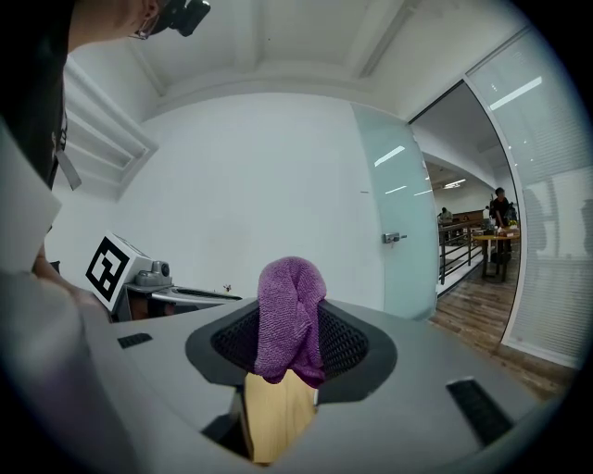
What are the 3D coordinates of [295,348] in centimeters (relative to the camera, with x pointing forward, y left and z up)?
(8.2, 0.0, -8.0)

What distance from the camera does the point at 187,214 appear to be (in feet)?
2.85

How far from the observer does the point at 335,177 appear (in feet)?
3.41

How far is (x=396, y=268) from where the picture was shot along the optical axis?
3.404 ft

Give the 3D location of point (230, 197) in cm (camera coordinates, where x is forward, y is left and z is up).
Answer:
(91.8, 45.7, 25.6)

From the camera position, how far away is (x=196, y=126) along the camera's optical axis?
2.916 ft

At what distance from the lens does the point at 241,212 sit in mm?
927

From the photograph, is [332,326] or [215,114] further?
[215,114]

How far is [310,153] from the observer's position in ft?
3.33

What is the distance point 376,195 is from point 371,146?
1.563ft

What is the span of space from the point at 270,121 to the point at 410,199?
1454 mm

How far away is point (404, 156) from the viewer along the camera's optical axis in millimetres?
1116

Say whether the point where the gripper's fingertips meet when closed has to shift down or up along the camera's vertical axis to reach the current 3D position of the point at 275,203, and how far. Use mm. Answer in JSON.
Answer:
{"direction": "up", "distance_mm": 270}

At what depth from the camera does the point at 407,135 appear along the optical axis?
3.750 ft

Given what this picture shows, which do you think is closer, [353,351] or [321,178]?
[353,351]

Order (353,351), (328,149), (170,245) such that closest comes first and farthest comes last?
(353,351) < (170,245) < (328,149)

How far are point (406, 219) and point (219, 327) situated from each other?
1471mm

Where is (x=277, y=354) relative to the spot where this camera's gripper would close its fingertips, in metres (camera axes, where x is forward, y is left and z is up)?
(-0.030, 0.005, -0.028)

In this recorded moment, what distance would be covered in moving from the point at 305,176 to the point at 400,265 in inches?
43.61

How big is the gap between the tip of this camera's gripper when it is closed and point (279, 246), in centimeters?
85.7

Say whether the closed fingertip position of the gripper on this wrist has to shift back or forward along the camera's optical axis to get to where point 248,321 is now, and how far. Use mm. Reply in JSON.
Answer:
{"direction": "back", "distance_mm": 26}

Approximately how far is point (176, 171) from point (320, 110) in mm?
1359

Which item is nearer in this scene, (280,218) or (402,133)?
(280,218)

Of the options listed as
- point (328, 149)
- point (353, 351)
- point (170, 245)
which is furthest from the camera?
point (328, 149)

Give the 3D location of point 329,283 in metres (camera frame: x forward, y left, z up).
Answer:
(0.998, -0.254, -0.372)

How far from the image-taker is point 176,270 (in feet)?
2.76

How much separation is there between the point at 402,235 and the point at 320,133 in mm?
1103
